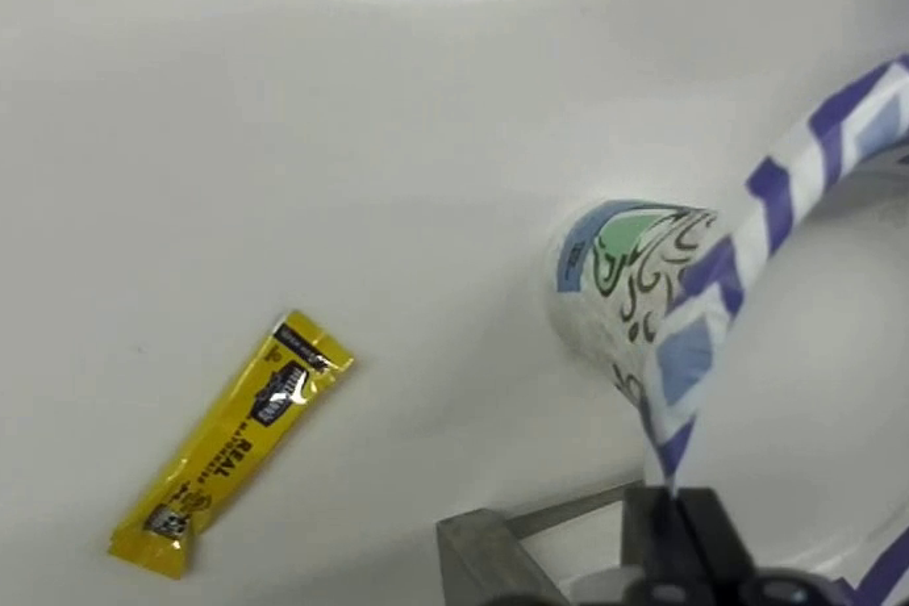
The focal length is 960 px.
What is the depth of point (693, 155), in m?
0.38
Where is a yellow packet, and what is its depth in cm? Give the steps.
Position in the image: (230, 443)
Opposite edges: (134, 566), (326, 331)
Span in pixels = sqrt((326 - 134)^2 + (566 - 331)^2) = 303 px
Physical span: about 11.0 cm
Distance from the camera = focal length * physical span / span in pixels = 960 * 11.0 / 303 = 34.9 cm
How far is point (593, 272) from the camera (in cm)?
34.3
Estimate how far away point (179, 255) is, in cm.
31.5
